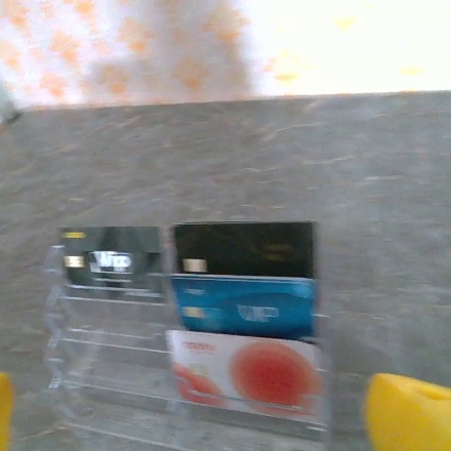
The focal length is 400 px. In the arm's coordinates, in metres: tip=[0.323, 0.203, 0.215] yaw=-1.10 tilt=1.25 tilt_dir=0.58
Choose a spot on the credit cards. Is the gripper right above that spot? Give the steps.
Credit cards: pixel (243, 305)
Where the gripper would land: below the image
Gap right in the image ≈ -0.002 m
Gap up in the image ≈ 0.101 m
Image right, in the arm's axes = (cos(yaw), sin(yaw)) = (cos(-1.10), sin(-1.10)) = (0.454, -0.891)
Image up, in the arm's axes = (-sin(yaw), cos(yaw)) = (0.891, 0.454)
Move = gap right · image right + gap up · image up = -0.002 · (0.454, -0.891) + 0.101 · (0.891, 0.454) = (0.089, 0.048) m
Target = tip + move = (0.323, 0.203) + (0.089, 0.048) = (0.412, 0.251) m
Length of the move = √(0.089² + 0.048²) = 0.101 m
Lined up (within 0.02 m)? 0.101 ≥ 0.02, so no
